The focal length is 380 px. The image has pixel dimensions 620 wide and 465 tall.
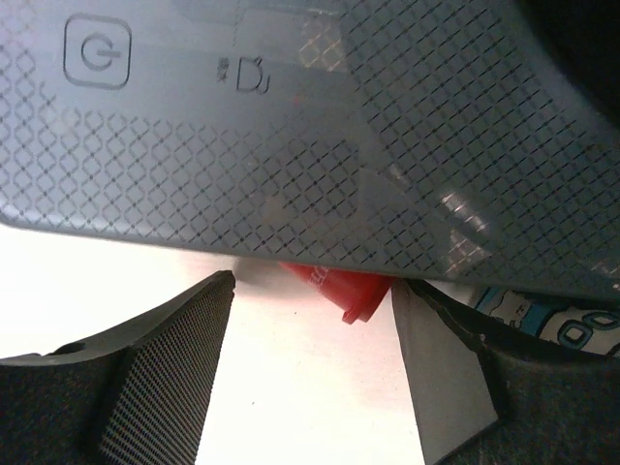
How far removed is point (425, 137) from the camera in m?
0.102

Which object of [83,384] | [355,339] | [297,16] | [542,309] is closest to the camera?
[83,384]

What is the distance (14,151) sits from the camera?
10.0 centimetres

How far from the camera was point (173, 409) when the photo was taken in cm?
9.1

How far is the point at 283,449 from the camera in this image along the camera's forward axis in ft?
0.553

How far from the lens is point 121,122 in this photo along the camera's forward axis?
0.326 ft

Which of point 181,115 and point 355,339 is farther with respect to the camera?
point 355,339

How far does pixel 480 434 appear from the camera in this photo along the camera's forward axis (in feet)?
0.230

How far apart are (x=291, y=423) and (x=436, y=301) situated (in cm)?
10.0

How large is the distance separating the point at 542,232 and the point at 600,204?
1.7cm

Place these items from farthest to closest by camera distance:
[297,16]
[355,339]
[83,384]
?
[355,339] > [297,16] > [83,384]

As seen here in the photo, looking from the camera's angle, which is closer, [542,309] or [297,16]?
[297,16]

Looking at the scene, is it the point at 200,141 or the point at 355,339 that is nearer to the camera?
the point at 200,141

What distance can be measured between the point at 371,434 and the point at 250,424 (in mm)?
54

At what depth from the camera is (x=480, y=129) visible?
0.101 metres

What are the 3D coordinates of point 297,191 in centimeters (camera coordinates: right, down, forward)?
(-0.4, -1.2, 10.3)

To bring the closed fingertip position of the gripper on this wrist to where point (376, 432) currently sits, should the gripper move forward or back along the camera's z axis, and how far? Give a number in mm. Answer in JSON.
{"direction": "forward", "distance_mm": 19}

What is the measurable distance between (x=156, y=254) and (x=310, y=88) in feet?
0.312

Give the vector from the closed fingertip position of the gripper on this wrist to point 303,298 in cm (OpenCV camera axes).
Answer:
(0.2, 0.8, 0.9)

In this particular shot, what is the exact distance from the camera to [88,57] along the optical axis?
0.096 metres

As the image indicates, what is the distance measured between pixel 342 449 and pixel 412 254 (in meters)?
0.111

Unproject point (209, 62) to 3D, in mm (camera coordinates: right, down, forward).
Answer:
(-27, -44, 97)

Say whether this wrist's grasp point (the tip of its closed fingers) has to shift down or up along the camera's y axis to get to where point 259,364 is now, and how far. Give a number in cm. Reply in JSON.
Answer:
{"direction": "down", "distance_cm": 3.7}

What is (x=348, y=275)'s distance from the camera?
0.128m

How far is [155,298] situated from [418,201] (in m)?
0.113

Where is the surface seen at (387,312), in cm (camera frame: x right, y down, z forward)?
(3.1, 3.2, 15.9)

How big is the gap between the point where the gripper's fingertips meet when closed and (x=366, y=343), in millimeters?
42
